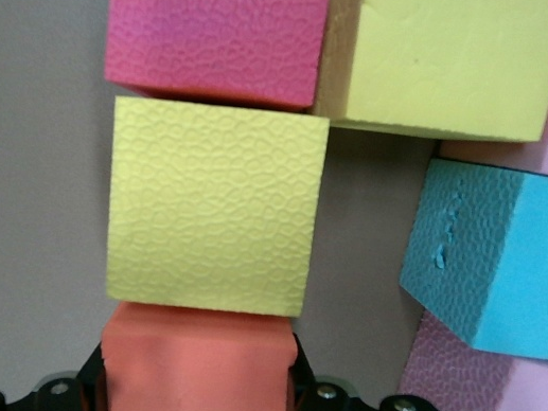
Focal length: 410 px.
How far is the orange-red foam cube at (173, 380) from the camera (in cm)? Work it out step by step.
Actual size ~ 5.5 cm
Edge pixels: (107, 380), (287, 380)
Size in pixels = 287 - 107 = 180 px
Depth = focal length * actual size / size in pixels = 410 * 5.5 / 180 = 12.5 cm
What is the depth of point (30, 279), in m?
0.187
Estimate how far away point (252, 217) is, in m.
0.117
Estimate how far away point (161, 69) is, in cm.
11.3
